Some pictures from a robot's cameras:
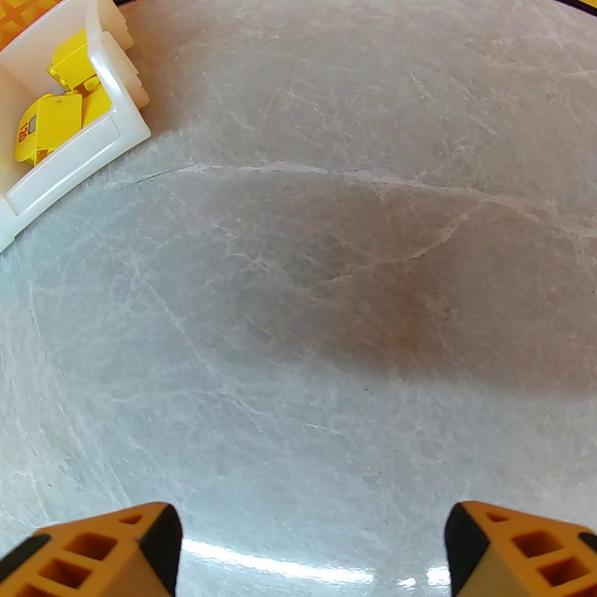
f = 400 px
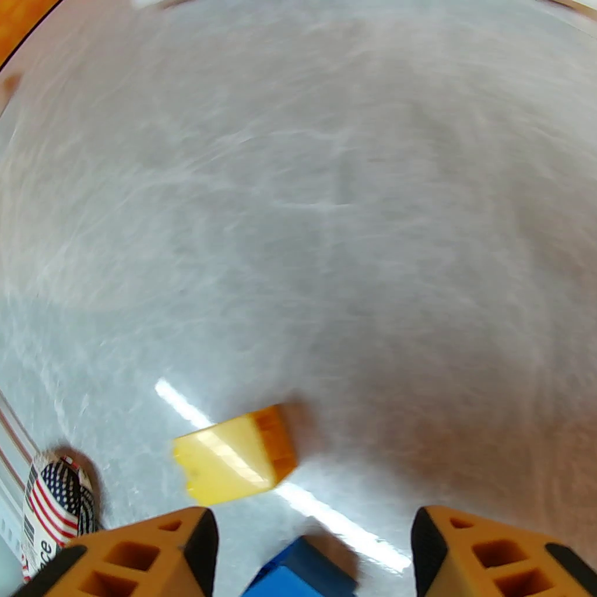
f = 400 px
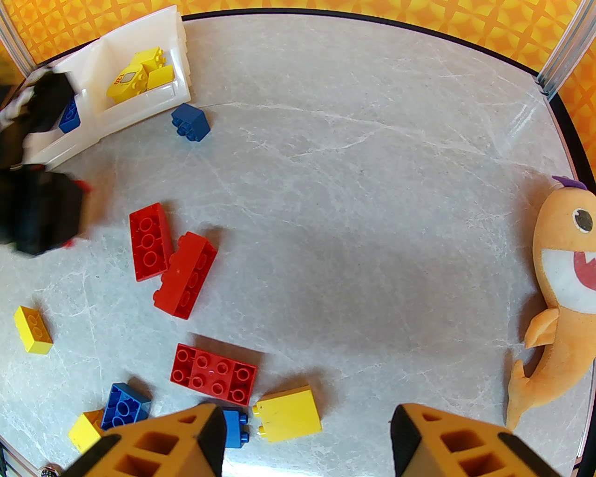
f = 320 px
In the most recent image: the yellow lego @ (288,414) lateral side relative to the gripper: left
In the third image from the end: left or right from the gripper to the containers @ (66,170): left
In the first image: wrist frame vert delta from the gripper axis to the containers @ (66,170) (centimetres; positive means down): -7.9
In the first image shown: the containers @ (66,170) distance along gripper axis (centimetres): 15.1
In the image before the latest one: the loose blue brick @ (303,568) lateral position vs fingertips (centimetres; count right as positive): -0.3
